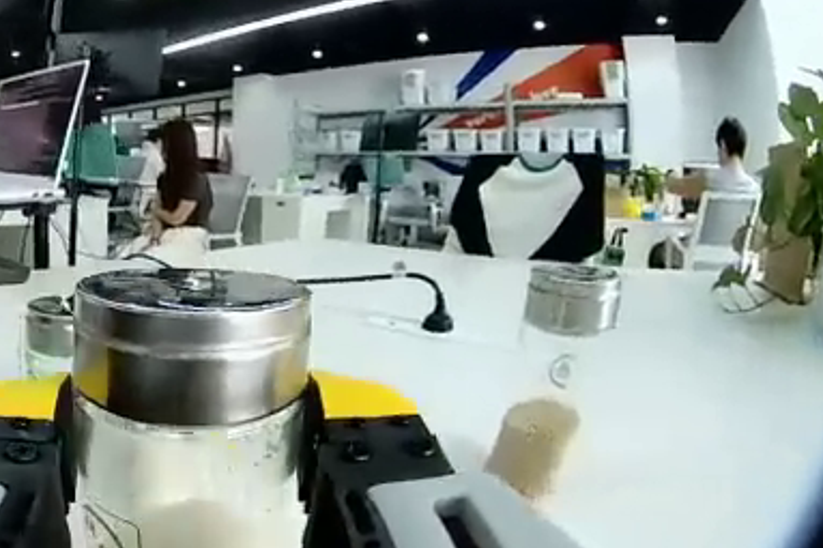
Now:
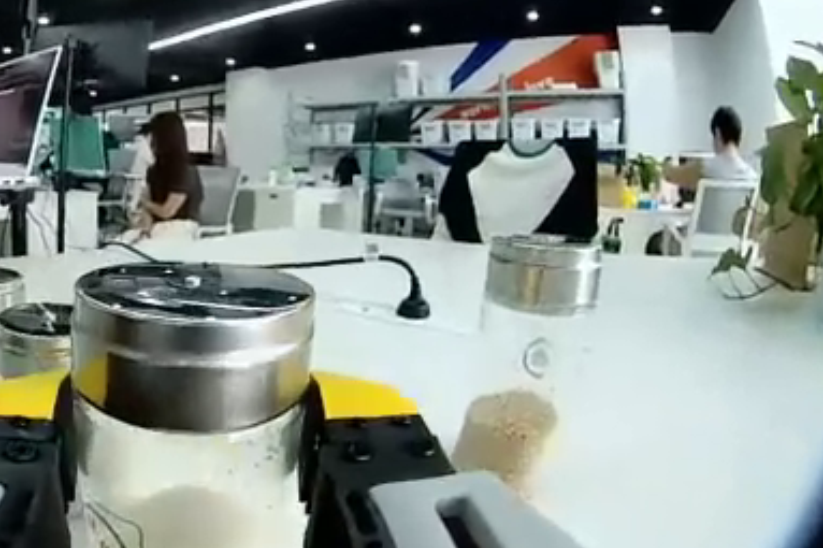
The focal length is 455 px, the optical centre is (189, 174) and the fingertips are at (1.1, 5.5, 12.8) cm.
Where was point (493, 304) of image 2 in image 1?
[529, 327]
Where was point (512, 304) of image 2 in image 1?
[545, 327]
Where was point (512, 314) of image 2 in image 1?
[543, 336]
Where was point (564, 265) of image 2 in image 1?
[591, 296]
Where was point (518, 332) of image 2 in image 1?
[548, 350]
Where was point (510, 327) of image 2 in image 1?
[541, 346]
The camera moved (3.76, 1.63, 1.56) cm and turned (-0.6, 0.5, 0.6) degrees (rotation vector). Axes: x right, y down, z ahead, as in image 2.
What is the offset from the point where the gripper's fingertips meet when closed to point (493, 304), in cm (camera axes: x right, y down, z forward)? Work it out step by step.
Match in image 1: (529, 327)
Lens distortion: too large to triangulate
Estimated depth ≈ 14.7 cm
Right of the camera ≈ 12.2 cm
Down from the camera ≈ 5.2 cm
From the fingertips = (right, down, depth) - fingertips = (12.2, 5.2, 14.7) - (1.1, 5.5, 12.8) = (11.1, -0.3, 1.9) cm
If I closed now, would that point be between the fingertips? no
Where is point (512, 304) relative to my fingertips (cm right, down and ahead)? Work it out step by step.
Match in image 1: (545, 327)
Lens distortion: too large to triangulate
Estimated depth ≈ 13.7 cm
Right of the camera ≈ 12.4 cm
Down from the camera ≈ 5.0 cm
From the fingertips = (right, down, depth) - fingertips = (12.4, 5.0, 13.7) - (1.1, 5.5, 12.8) = (11.3, -0.5, 0.9) cm
If I closed now, would that point be between the fingertips? no
